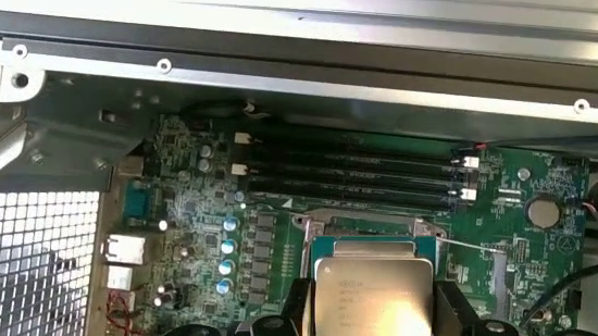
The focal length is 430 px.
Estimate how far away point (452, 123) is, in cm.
23.0
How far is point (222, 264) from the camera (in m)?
0.284
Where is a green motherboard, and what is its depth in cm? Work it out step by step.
Pixel: (246, 190)
Edge pixels: (122, 223), (583, 237)
Size in pixels = √((583 - 122)² + (237 - 223)²) = 461 px
True size ≈ 30.9 cm
Distance = focal length · true size / size in pixels = 430 · 30.9 / 461 = 28.8 cm
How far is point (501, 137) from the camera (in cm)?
26.2
